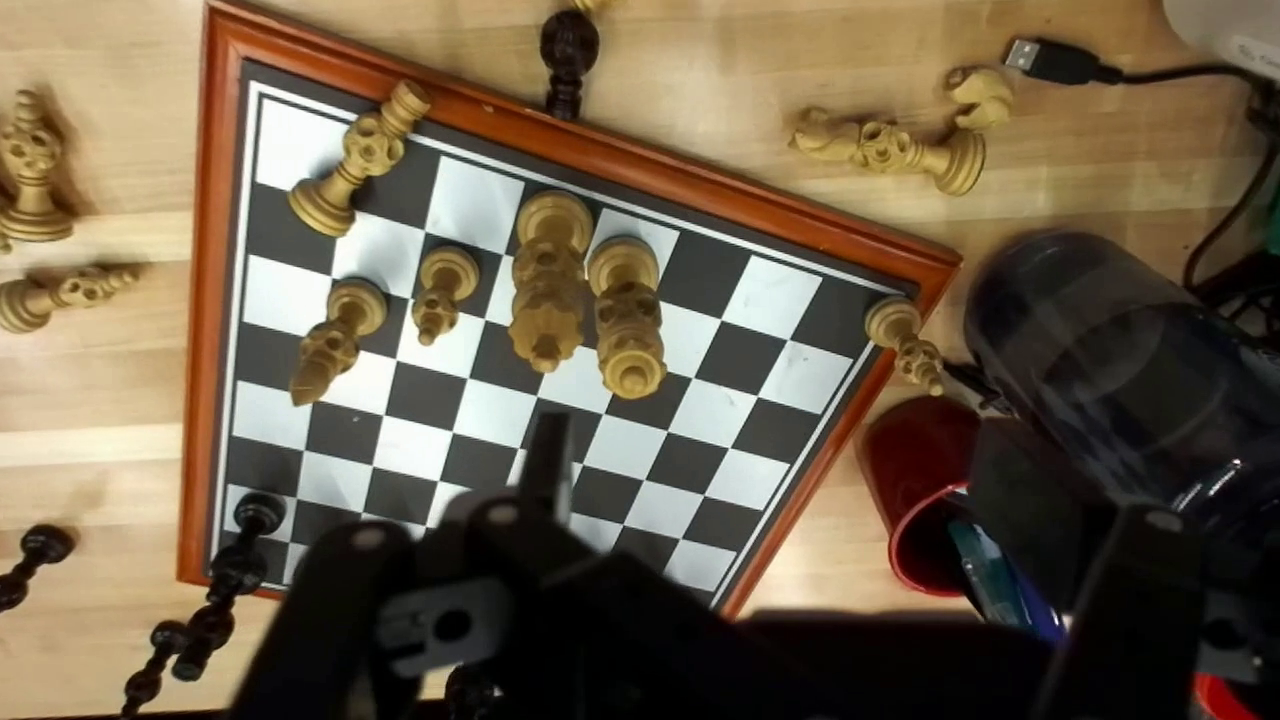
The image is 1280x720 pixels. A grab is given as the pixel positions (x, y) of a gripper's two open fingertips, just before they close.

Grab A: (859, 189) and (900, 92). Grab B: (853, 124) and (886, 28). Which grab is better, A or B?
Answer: A

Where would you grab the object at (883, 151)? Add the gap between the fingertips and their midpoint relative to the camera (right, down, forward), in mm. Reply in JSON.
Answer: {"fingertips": [[866, 185], [906, 99]], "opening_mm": 43, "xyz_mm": [117, -105, 355]}

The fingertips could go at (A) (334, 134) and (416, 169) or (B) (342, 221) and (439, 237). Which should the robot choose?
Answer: A

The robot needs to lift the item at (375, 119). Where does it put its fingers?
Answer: [[329, 109], [413, 181]]

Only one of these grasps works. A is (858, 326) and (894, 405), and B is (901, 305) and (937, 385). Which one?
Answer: B

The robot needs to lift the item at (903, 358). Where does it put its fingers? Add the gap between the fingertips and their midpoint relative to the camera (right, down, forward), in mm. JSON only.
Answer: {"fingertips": [[872, 364], [952, 340]], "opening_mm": 39, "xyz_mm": [131, -4, 357]}

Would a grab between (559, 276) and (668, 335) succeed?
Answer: No

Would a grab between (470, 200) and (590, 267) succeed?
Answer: No

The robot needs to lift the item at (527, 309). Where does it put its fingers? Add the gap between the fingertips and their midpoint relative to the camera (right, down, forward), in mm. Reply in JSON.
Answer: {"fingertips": [[492, 372], [611, 253]], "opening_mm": 71, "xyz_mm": [-36, -18, 282]}

